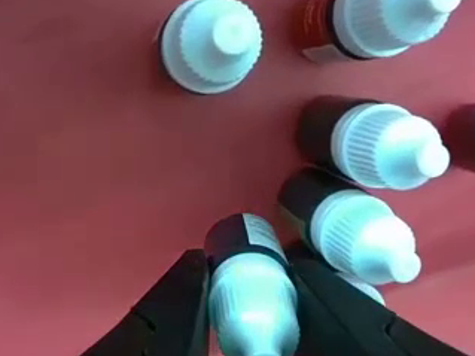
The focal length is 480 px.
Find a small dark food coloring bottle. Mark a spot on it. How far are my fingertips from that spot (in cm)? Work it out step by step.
Where the fingertips would meet: pixel (254, 275), depth: about 11.0 cm
Small dark food coloring bottle: pixel (349, 225), depth: about 9.7 cm
Ahead = object depth - fingertip depth = 9.7 - 11.0 = -1.3 cm
Right of the fingertips: about 1.8 cm
Down from the fingertips: about -1.2 cm
Total distance = sqrt(ahead^2 + right^2 + down^2) = sqrt((-1.3)^2 + 1.8^2 + (-1.2)^2) = 2.5 cm
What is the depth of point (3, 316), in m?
0.130
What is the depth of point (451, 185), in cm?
14.2
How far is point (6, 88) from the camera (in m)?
0.117
